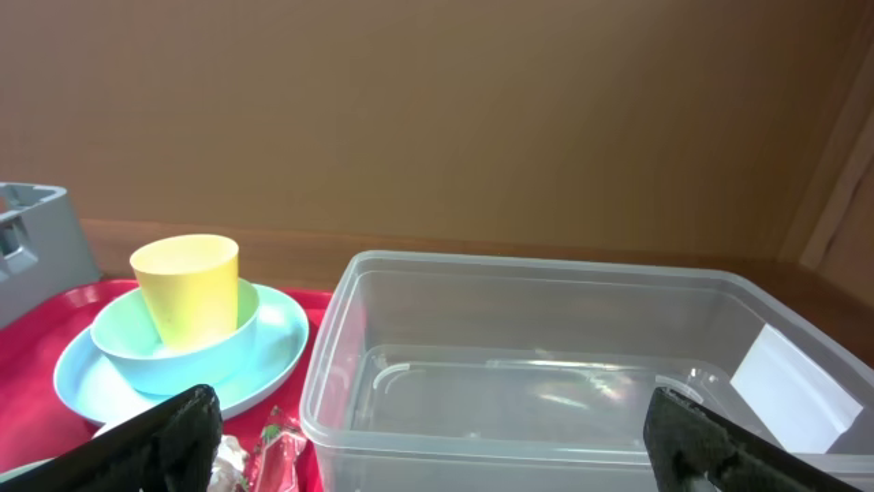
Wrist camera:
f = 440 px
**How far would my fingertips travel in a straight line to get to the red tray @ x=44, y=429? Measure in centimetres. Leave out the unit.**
34.5

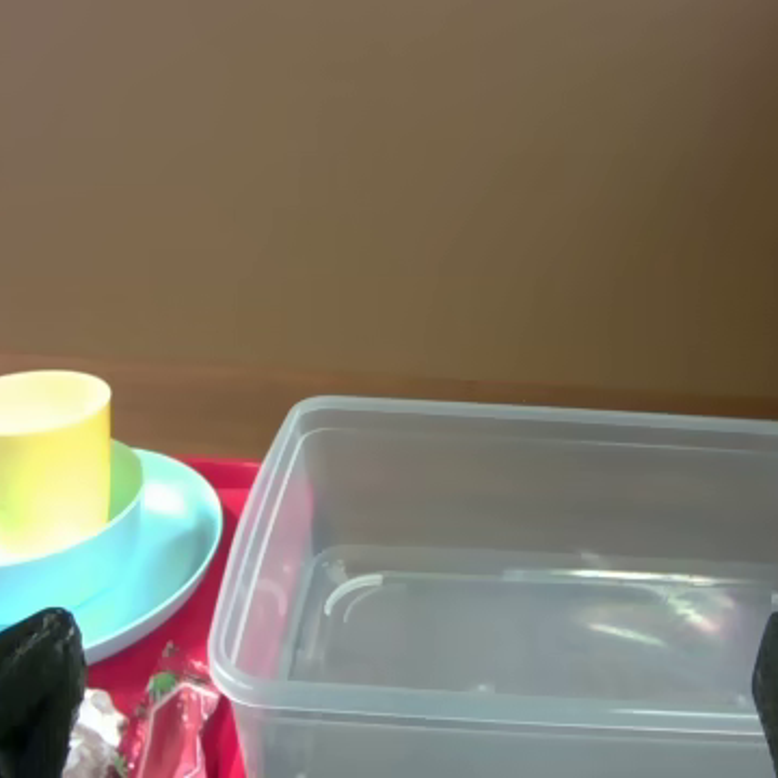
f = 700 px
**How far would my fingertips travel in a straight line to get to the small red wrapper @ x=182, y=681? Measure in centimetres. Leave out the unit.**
23.9

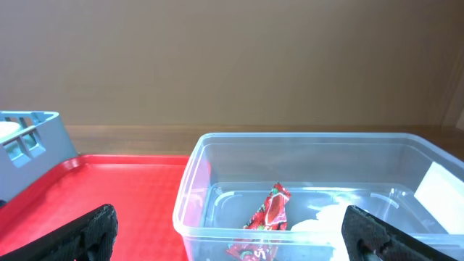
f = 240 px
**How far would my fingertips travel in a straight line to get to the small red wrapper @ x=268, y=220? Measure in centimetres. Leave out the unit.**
23.1

